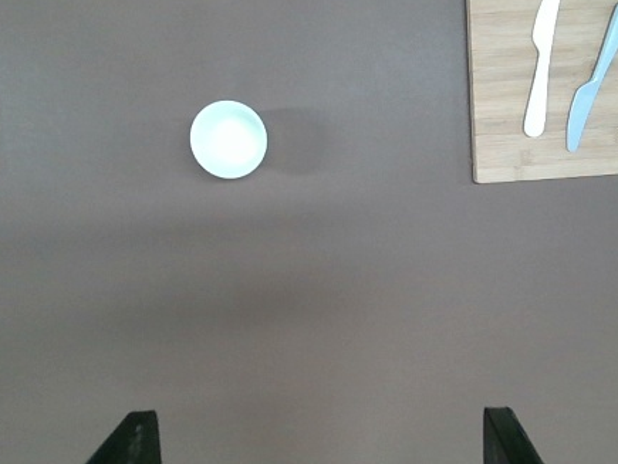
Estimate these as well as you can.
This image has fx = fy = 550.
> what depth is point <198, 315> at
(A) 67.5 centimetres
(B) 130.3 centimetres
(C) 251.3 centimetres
A
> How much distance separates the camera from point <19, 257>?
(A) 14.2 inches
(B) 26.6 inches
B
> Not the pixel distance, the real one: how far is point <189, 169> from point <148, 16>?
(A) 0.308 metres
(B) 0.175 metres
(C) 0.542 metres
B
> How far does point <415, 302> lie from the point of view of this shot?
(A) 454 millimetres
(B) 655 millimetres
B
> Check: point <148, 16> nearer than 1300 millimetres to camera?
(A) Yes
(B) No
A
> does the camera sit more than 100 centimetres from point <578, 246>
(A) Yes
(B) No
B
